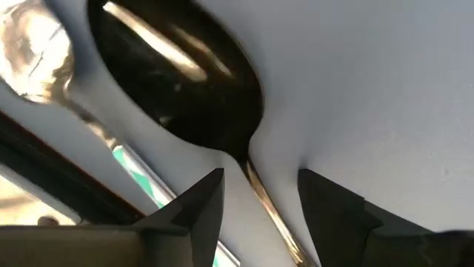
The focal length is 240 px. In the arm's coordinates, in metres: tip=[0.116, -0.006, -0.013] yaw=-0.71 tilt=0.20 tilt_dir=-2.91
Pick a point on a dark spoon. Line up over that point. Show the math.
Dark spoon: pixel (178, 81)
Where the gripper would land: (261, 177)
Gap right in the image ≈ -0.030 m
Gap up in the image ≈ 0.046 m
Image right, in the arm's axes = (cos(yaw), sin(yaw)) = (cos(-0.71), sin(-0.71)) = (0.758, -0.652)
Image up, in the arm's axes = (-sin(yaw), cos(yaw)) = (0.652, 0.758)
Move = gap right × image right + gap up × image up = -0.030 × (0.758, -0.652) + 0.046 × (0.652, 0.758) = (0.007, 0.054) m
Target = tip + move = (0.116, -0.006) + (0.007, 0.054) = (0.123, 0.048) m
Length of the move = √(0.007² + 0.054²) = 0.054 m
Already lined up (within 0.02 m)? 0.054 ≥ 0.02, so no
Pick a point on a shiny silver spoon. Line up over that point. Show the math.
Shiny silver spoon: pixel (33, 48)
Where the gripper would land: (261, 177)
Gap right in the image ≈ -0.077 m
Gap up in the image ≈ 0.058 m
Image right, in the arm's axes = (cos(yaw), sin(yaw)) = (cos(-0.71), sin(-0.71)) = (0.758, -0.652)
Image up, in the arm's axes = (-sin(yaw), cos(yaw)) = (0.652, 0.758)
Move = gap right × image right + gap up × image up = -0.077 × (0.758, -0.652) + 0.058 × (0.652, 0.758) = (-0.021, 0.094) m
Target = tip + move = (0.116, -0.006) + (-0.021, 0.094) = (0.095, 0.088) m
Length of the move = √((-0.021)² + 0.094²) = 0.096 m
Already lined up (within 0.02 m)? 0.096 ≥ 0.02, so no
